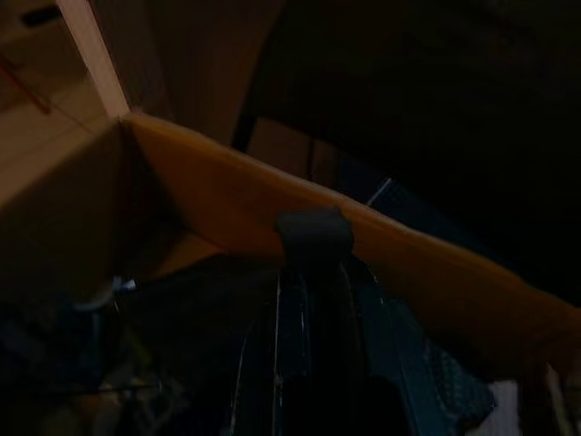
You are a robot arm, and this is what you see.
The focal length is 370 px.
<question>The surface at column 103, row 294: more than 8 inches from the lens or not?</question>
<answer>Yes.</answer>
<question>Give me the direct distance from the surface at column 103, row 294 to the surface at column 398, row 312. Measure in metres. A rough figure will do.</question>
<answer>They're about 0.39 metres apart.</answer>
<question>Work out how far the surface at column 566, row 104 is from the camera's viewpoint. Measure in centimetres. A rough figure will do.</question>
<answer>That's 23 centimetres.</answer>
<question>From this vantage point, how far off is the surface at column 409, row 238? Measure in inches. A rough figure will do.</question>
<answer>Roughly 11 inches.</answer>
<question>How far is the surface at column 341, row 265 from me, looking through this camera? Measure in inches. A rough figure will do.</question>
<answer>The camera is 4 inches from the surface at column 341, row 265.</answer>
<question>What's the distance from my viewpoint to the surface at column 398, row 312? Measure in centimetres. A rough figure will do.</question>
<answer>I'd estimate 8 centimetres.</answer>
